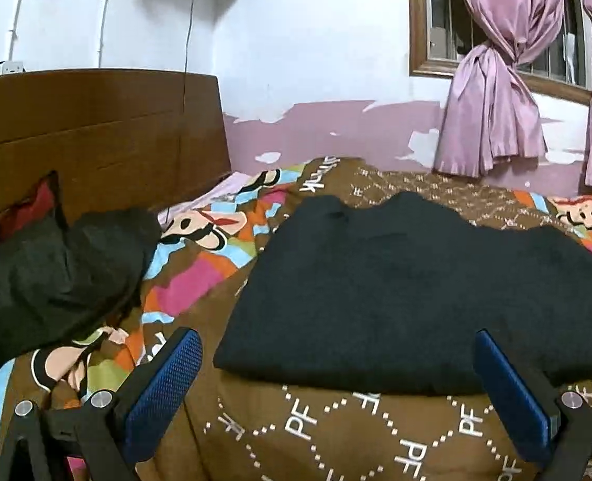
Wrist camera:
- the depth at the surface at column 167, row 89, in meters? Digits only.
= 1.000
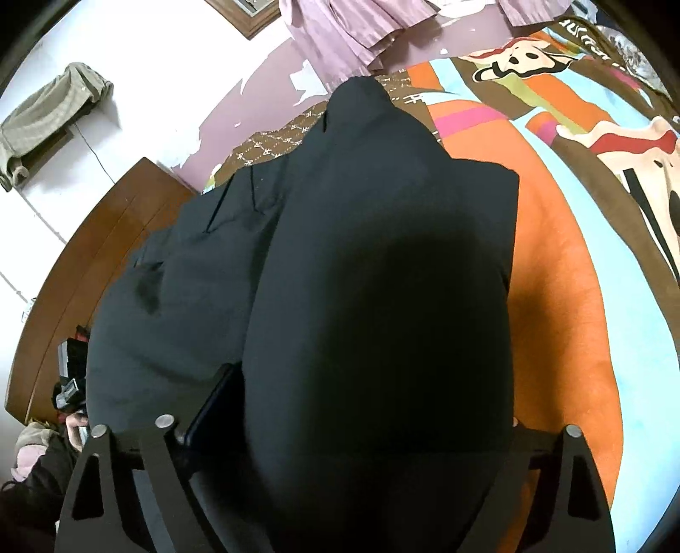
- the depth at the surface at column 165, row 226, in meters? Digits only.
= 1.078
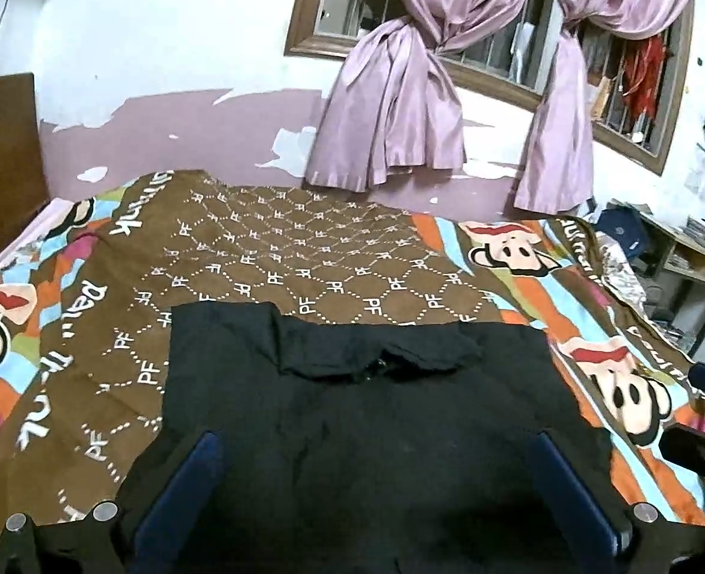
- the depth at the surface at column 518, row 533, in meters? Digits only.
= 0.233
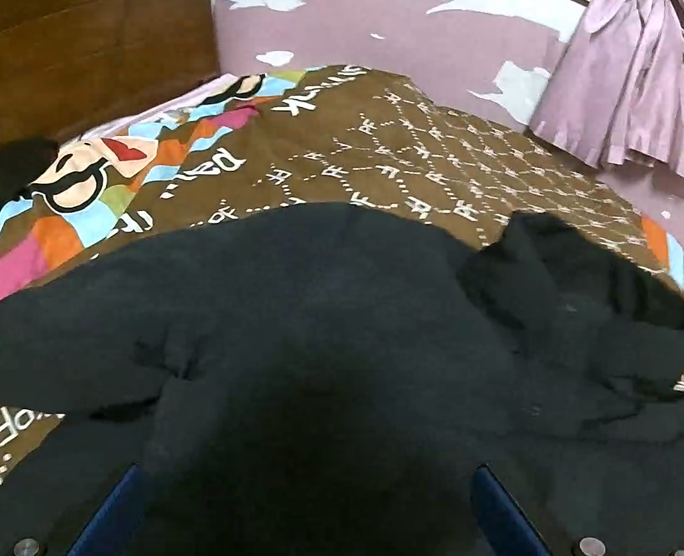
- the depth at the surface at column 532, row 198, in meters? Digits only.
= 0.606
